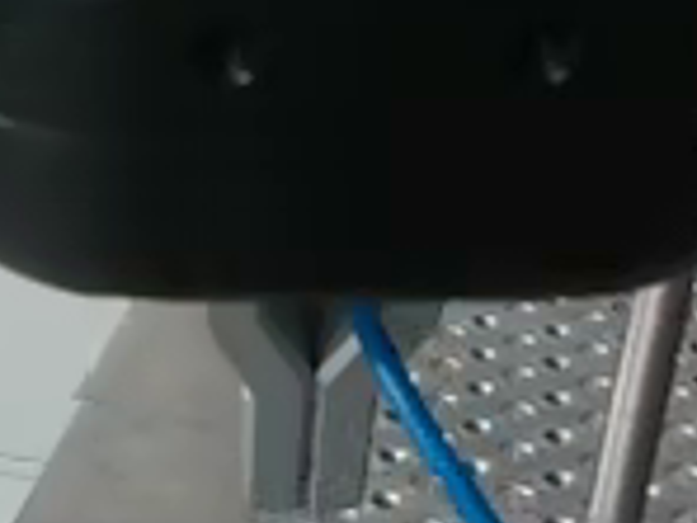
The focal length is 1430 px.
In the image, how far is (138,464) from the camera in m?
0.341

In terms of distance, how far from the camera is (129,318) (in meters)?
0.409

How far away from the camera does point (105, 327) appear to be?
138.4 cm

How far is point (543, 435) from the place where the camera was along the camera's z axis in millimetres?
371

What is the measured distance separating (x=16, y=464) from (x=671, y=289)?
1263mm

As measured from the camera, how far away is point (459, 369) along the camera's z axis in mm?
398

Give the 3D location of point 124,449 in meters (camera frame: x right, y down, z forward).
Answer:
(-0.055, 0.046, 0.346)

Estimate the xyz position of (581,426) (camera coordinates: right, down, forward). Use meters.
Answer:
(0.060, 0.043, 0.374)

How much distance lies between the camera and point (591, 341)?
0.419m

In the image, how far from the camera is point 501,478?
0.349 metres

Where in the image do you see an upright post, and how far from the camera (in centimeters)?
(628,435), 30.4 centimeters

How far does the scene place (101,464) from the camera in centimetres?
33.9
